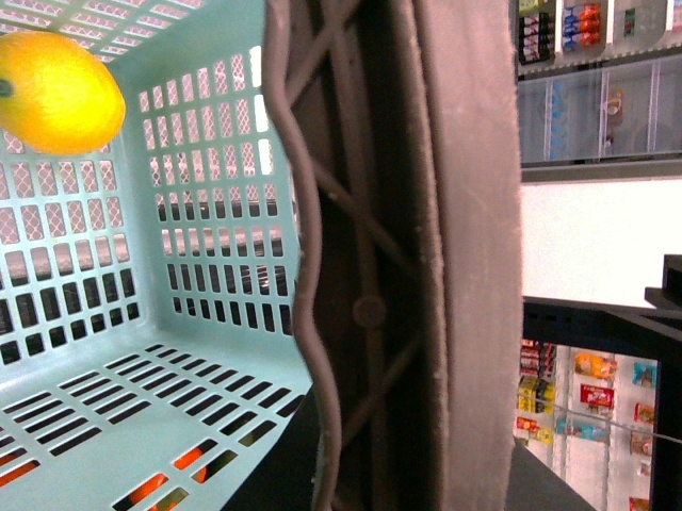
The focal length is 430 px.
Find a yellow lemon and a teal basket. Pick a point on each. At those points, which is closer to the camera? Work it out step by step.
Yellow lemon: pixel (59, 89), depth ≈ 22.6 cm
Teal basket: pixel (204, 352), depth ≈ 31.2 cm
Comparison: 22.6 < 31.2
Closer: yellow lemon
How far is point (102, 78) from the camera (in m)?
0.245
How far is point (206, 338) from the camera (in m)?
0.325
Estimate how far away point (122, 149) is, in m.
0.316
